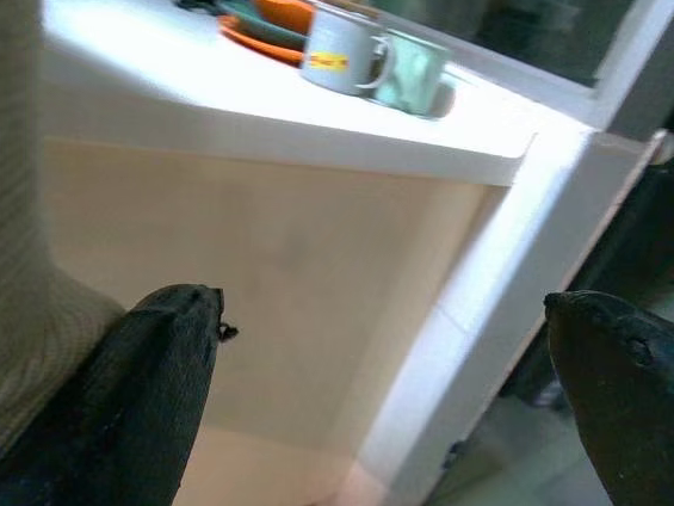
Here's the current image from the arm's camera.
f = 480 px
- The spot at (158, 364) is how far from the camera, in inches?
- Around 2.7 in.
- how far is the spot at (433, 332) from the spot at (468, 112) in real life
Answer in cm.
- 29.8 cm
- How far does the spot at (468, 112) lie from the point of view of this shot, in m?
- The spot at (468, 112) sits about 0.573 m away.
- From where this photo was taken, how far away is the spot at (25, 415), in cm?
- Approximately 5.8 cm.
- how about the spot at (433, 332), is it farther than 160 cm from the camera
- No.
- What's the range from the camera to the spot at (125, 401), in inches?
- The depth is 2.4 in.
